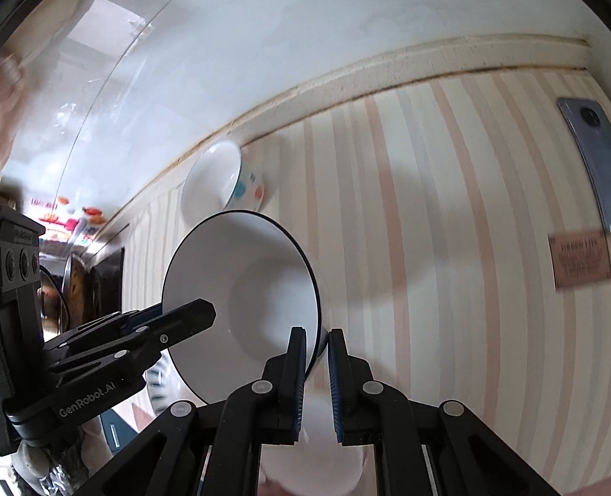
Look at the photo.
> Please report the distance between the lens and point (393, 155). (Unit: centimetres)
24.6 centimeters
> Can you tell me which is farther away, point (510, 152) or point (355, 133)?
point (355, 133)
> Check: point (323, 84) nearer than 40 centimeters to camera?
yes
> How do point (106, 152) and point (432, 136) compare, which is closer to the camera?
point (432, 136)
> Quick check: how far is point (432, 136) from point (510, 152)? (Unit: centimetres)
8.3 centimeters
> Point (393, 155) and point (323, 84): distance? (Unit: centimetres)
11.9 centimeters
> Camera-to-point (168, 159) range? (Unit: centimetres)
39.2 centimeters
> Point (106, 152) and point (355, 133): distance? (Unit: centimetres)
38.6 centimeters
